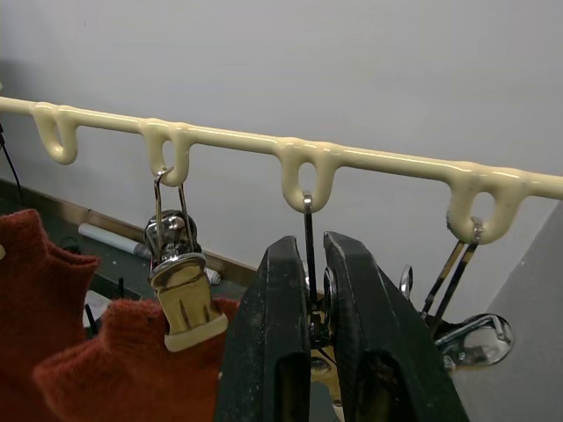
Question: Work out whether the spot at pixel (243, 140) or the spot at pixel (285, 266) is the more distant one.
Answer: the spot at pixel (243, 140)

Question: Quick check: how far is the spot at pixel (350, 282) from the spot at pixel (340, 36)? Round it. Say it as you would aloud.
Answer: seventy-four centimetres

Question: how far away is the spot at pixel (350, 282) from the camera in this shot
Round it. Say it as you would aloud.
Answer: seven centimetres

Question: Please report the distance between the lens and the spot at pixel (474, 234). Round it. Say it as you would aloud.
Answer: eleven centimetres

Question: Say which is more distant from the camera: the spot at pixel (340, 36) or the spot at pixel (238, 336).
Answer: the spot at pixel (340, 36)

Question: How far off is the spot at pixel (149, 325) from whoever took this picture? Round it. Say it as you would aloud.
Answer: twelve centimetres

